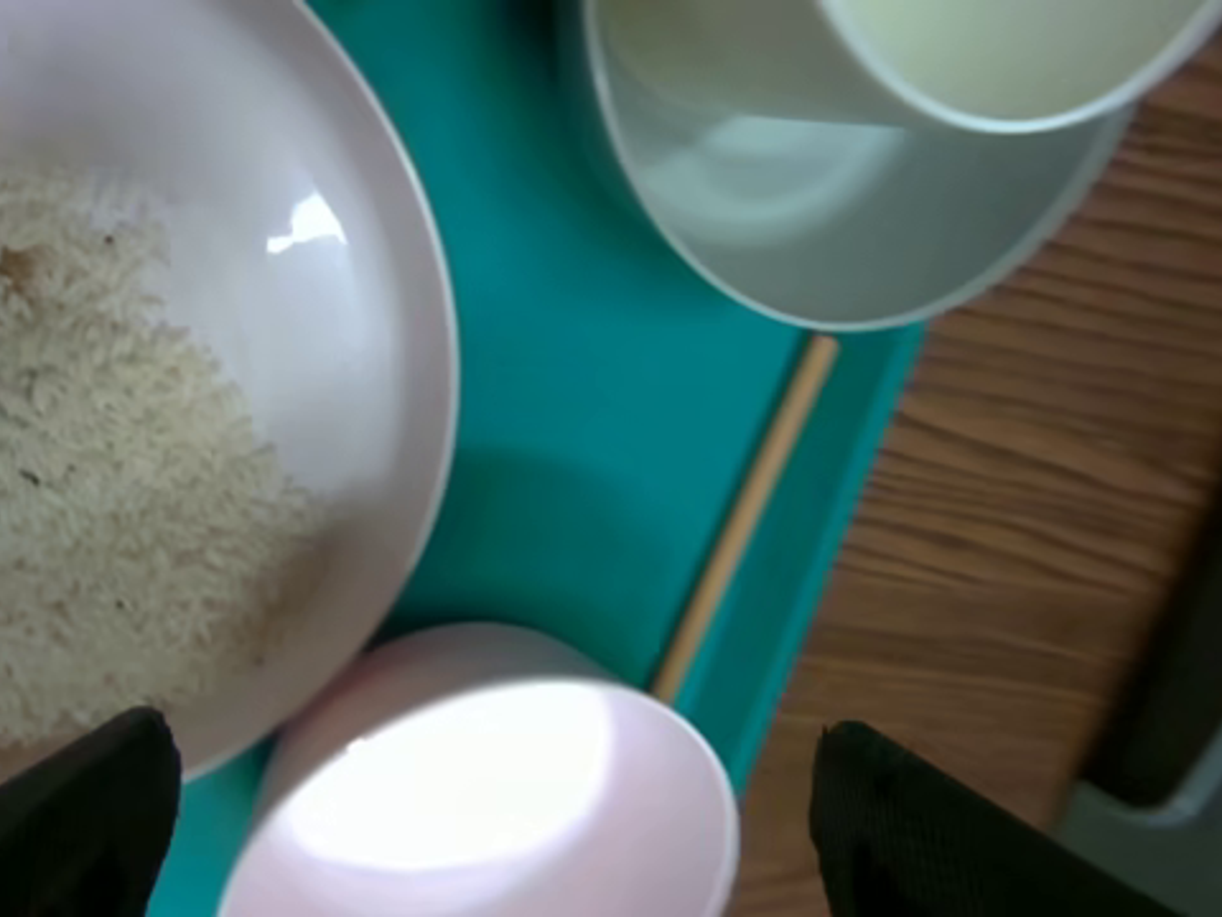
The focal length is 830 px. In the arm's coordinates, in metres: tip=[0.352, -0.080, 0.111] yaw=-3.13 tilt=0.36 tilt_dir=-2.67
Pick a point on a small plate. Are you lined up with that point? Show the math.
Small plate: pixel (849, 225)
Going straight down, the gripper lands at: (355, 496)
Gap right in the picture ~ 0.112 m
Gap up in the picture ~ 0.058 m
Picture right, in the arm's axes = (cos(yaw), sin(yaw)) = (cos(-3.13), sin(-3.13)) = (-1.000, -0.012)
Picture up, in the arm's axes = (-sin(yaw), cos(yaw)) = (0.012, -1.000)
Move = gap right * picture right + gap up * picture up = 0.112 * (-1.000, -0.012) + 0.058 * (0.012, -1.000) = (-0.111, -0.059) m
New position = tip + move = (0.352, -0.080) + (-0.111, -0.059) = (0.241, -0.139) m
Distance to move = sqrt((-0.111)**2 + (-0.059)**2) = 0.126 m
Lined up (within 0.02 m)? 0.126 >= 0.02, so no
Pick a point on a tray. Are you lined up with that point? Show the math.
Tray: pixel (625, 370)
Going straight down, the gripper lands at: (355, 496)
Gap right in the picture ~ 0.068 m
Gap up in the picture ~ 0.022 m
Picture right, in the arm's axes = (cos(yaw), sin(yaw)) = (cos(-3.13), sin(-3.13)) = (-1.000, -0.012)
Picture up, in the arm's axes = (-sin(yaw), cos(yaw)) = (0.012, -1.000)
Move = gap right * picture right + gap up * picture up = 0.068 * (-1.000, -0.012) + 0.022 * (0.012, -1.000) = (-0.068, -0.023) m
New position = tip + move = (0.352, -0.080) + (-0.068, -0.023) = (0.284, -0.103) m
Distance to move = sqrt((-0.068)**2 + (-0.023)**2) = 0.072 m
Lined up (within 0.02 m)? 0.072 >= 0.02, so no
